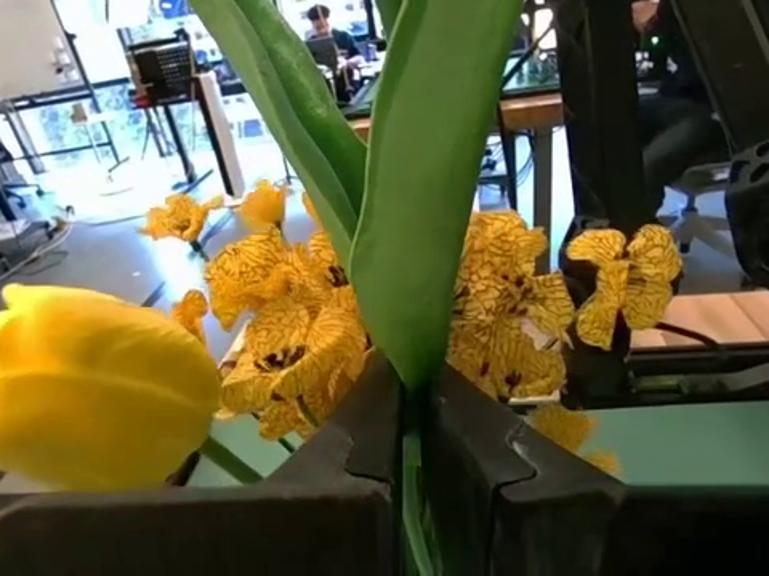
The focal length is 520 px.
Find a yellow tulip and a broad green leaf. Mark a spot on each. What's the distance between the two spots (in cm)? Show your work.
Yellow tulip: pixel (60, 391), depth ≈ 7.3 cm
Broad green leaf: pixel (433, 111), depth ≈ 8.0 cm
Offset in the image plane ≈ 6.8 cm
Depth offset = 8.0 - 7.3 = 0.7 cm
Distance = √(offset in the image plane² + depth offset²) = √(6.8² + 0.7²) = 6.8 cm
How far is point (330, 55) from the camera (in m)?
3.172
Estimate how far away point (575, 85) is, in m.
0.361
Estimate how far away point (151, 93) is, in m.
3.335
